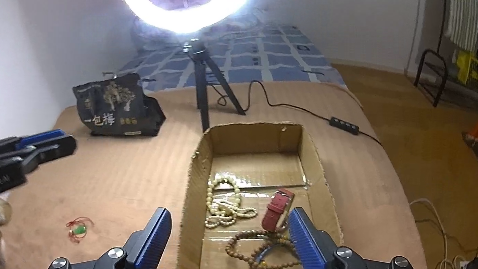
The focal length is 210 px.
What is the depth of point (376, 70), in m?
1.394
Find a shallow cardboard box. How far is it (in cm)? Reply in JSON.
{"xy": [193, 202], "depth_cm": 26.8}
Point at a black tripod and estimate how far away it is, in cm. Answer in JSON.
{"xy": [199, 88], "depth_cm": 39.1}
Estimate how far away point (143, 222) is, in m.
0.301
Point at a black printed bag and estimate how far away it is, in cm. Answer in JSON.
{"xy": [114, 106], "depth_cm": 42.6}
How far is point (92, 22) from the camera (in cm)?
67.2
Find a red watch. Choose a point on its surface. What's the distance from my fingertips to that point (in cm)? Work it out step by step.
Where the fingertips would meet: at (231, 213), depth ≈ 12.9 cm
Red watch: at (276, 210), depth ≈ 23.2 cm
Ahead = object depth − fingertip depth = 23.2 − 12.9 = 10.3 cm
Right of the fingertips ≈ 5.3 cm
Down from the fingertips ≈ 2.6 cm
Total distance = √(ahead² + right² + down²) = √(10.3² + 5.3² + 2.6²) = 11.9 cm
